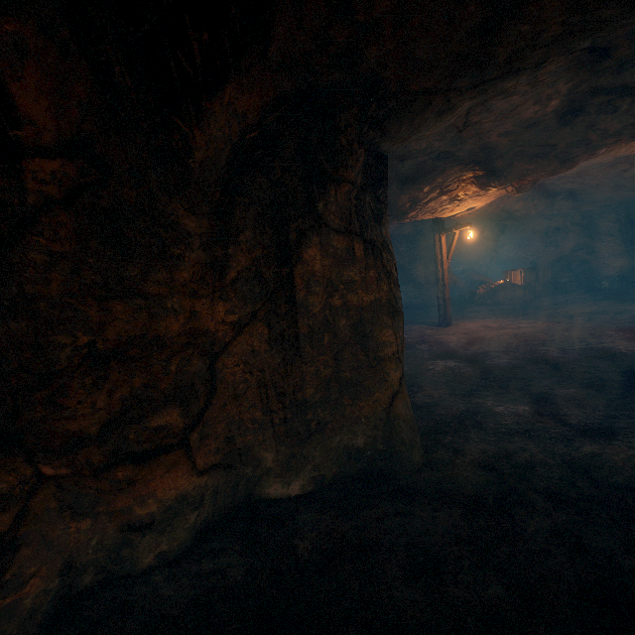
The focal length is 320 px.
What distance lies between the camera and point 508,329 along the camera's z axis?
1176 cm

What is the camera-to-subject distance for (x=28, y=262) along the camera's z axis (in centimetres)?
208

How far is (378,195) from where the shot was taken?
198 inches

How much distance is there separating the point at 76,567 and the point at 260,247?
11.6 feet

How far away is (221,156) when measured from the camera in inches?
111

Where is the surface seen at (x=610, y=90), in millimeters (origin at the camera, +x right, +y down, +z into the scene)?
(4816, -3724, 5215)

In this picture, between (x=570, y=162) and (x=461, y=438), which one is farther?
(x=570, y=162)

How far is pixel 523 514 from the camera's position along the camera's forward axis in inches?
133

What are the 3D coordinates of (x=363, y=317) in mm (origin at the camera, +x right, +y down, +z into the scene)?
(653, 7, 4492)

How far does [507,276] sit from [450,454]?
2058 centimetres

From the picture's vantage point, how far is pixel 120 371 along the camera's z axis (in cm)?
267

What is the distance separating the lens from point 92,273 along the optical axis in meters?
2.46

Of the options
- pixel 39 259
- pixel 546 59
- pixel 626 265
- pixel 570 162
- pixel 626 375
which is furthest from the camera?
pixel 626 265

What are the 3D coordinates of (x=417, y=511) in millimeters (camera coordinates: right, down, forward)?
(1127, 2192, 3588)

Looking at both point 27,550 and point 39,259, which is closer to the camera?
point 39,259

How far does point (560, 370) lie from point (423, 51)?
23.5 feet

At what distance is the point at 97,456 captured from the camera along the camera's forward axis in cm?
269

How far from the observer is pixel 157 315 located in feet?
9.03

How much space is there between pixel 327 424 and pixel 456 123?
5715 mm

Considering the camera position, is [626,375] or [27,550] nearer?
[27,550]

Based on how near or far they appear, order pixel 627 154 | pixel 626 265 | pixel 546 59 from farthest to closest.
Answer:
pixel 626 265, pixel 627 154, pixel 546 59

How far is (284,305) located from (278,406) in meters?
1.28

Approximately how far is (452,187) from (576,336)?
5971 mm
